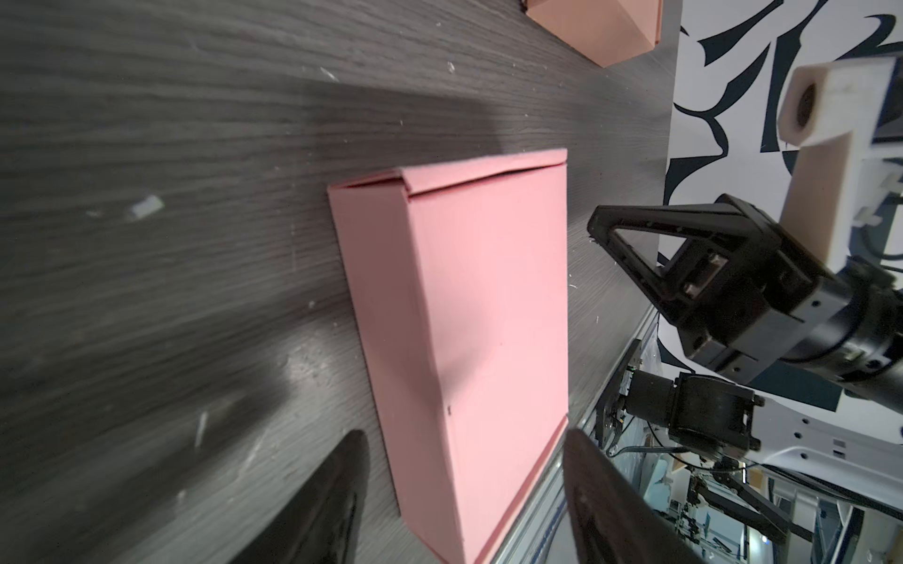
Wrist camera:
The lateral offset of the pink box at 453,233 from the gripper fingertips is 2 mm to the left.
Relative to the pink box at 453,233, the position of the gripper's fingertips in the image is lower.
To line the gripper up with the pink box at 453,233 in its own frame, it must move 53 mm up.
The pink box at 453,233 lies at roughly 98 mm from the camera.
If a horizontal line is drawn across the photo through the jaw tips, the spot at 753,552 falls below it.
